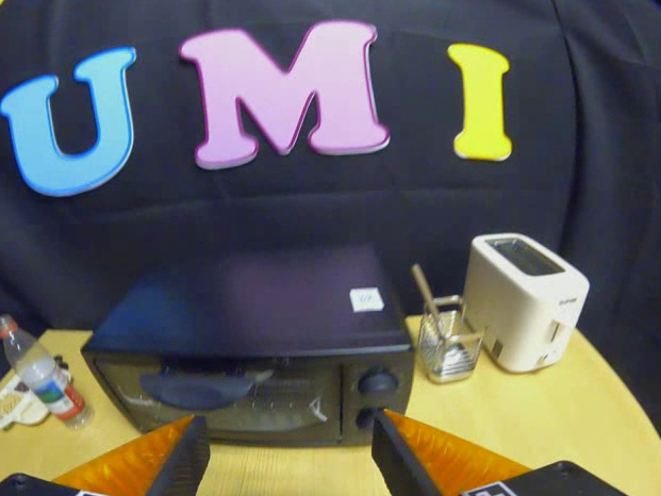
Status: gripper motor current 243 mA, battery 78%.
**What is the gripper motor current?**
243 mA

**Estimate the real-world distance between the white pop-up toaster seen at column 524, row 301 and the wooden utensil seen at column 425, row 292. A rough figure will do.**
6 inches

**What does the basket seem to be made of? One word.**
Metal

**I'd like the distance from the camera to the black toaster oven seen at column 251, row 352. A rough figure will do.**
11 inches

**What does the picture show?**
A black toaster oven, a white toaster, a wire basket holding a utensil and a plastic bottle sit on a light wooden table, with large letters on a dark curtain behind and gripper fingers in front.

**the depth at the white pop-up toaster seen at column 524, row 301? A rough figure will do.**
16 inches

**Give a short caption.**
A robot gripper faces kitchen appliances on a table beneath colorful letters.

